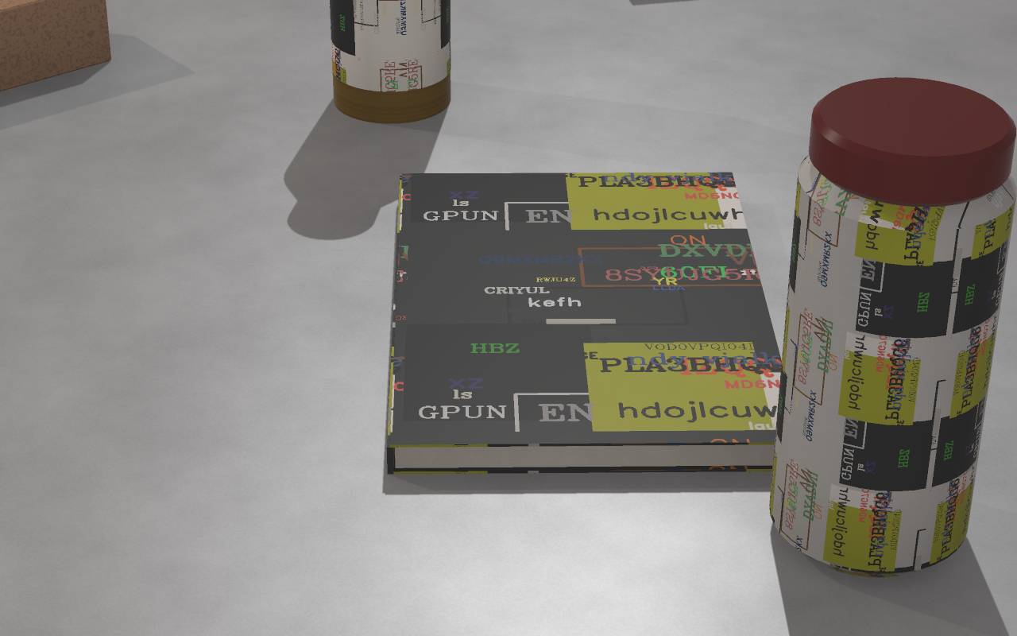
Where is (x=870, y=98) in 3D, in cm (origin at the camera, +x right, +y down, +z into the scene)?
(10.1, -6.1, 58.1)

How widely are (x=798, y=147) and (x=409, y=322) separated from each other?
0.229m

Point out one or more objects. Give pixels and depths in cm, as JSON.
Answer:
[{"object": "book", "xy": [578, 327], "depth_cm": 72.4}]

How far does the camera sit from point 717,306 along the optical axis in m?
0.737

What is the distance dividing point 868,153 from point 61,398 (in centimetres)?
29.7

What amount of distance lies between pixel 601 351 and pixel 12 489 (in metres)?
0.200

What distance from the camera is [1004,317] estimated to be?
2.475 ft

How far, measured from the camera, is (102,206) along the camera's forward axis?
82.5 cm

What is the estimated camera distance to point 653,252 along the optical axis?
0.771 meters

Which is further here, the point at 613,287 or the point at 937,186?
the point at 613,287

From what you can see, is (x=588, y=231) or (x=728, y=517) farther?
(x=588, y=231)

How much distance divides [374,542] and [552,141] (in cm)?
29.0

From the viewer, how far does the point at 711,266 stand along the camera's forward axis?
76.2cm

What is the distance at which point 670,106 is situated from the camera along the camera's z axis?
0.911 meters

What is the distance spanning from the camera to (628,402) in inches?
26.86

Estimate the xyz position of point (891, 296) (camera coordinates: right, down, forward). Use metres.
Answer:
(0.104, -0.006, 0.566)

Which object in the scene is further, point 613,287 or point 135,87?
point 135,87

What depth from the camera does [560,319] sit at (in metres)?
0.728
